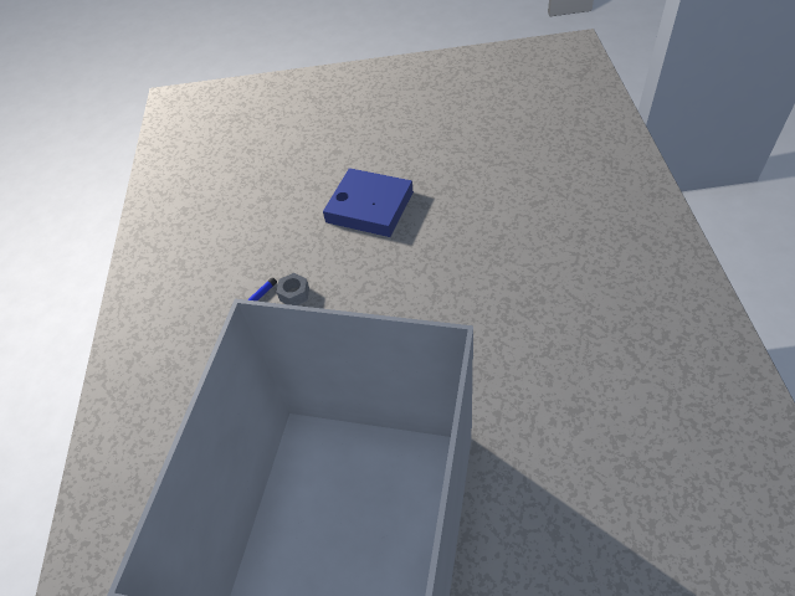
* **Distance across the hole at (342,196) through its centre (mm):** 19
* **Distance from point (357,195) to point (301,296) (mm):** 190
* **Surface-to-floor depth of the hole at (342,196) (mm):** 12
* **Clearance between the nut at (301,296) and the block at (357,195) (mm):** 115
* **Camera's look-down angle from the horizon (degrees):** 53
